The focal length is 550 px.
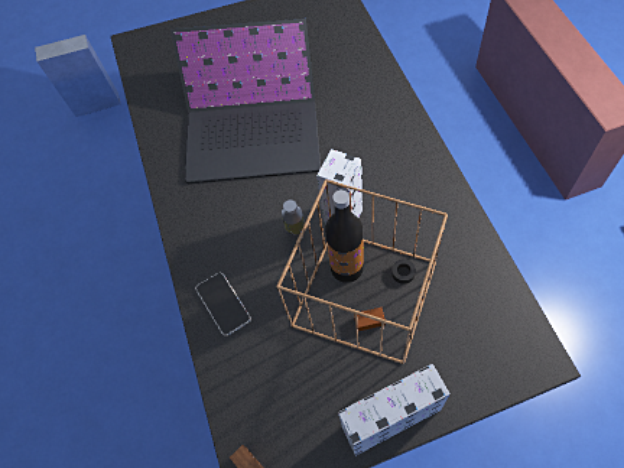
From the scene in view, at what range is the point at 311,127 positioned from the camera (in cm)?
145.9

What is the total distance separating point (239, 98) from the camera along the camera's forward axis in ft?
4.928

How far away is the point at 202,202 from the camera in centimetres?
138.7

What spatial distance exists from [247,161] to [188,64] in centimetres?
30.0

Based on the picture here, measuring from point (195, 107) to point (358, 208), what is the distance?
55.2 cm

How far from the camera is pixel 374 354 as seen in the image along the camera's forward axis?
45.37 inches

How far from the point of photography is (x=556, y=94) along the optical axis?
1.979 metres

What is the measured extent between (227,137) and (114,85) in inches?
57.46

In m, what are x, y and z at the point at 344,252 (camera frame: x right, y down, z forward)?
(0.067, 0.037, 1.111)

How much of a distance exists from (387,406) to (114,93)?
6.894ft

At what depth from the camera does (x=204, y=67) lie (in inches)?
57.77

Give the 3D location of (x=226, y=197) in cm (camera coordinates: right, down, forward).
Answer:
(-21.1, -9.1, 138.9)

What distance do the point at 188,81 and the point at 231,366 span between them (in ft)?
2.502

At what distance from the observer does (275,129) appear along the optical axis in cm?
146.5

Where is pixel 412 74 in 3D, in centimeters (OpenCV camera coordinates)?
(47.5, -75.2, 255.7)

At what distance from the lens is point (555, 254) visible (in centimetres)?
204.0

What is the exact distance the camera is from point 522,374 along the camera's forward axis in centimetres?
110.3

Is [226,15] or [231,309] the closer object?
[231,309]

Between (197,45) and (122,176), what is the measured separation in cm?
111.4
